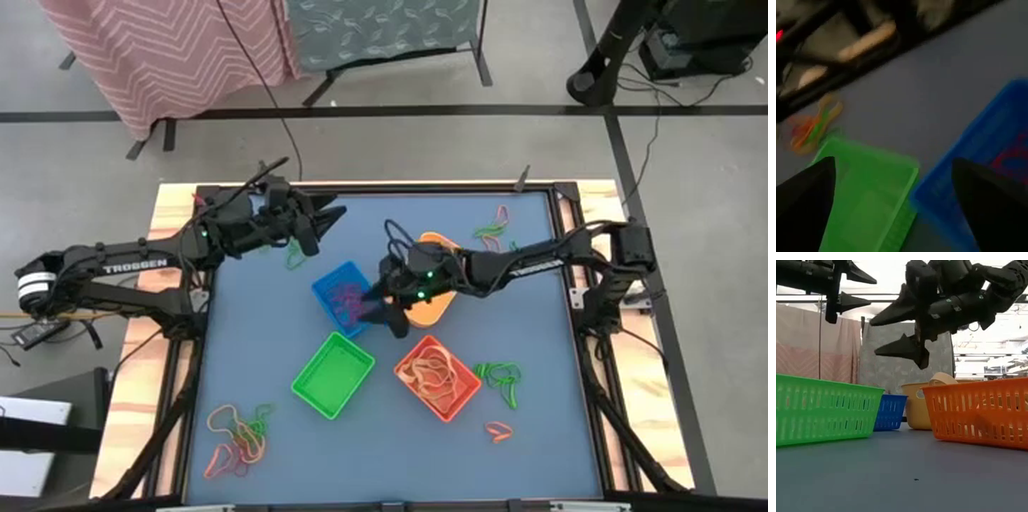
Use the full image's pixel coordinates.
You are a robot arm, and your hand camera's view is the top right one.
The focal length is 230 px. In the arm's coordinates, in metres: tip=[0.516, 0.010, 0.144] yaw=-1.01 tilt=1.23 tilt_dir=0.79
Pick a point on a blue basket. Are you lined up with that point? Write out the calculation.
Blue basket: at (1019, 154)
Spot straight below the gripper: (957, 231)
Gap right in the picture: about 0.067 m
Gap up in the picture: about 0.075 m
Picture right, in the arm's axes = (cos(yaw), sin(yaw)) = (cos(-1.01), sin(-1.01)) = (0.532, -0.847)
Picture up, in the arm's axes = (-sin(yaw), cos(yaw)) = (0.847, 0.532)
Move = gap right * picture right + gap up * picture up = 0.067 * (0.532, -0.847) + 0.075 * (0.847, 0.532) = (0.099, -0.017) m
Target = tip + move = (0.516, 0.010) + (0.099, -0.017) = (0.615, -0.007) m
Distance to move = sqrt(0.099^2 + (-0.017)^2) = 0.100 m
Lined up (within 0.02 m)? 0.100 >= 0.02, so no
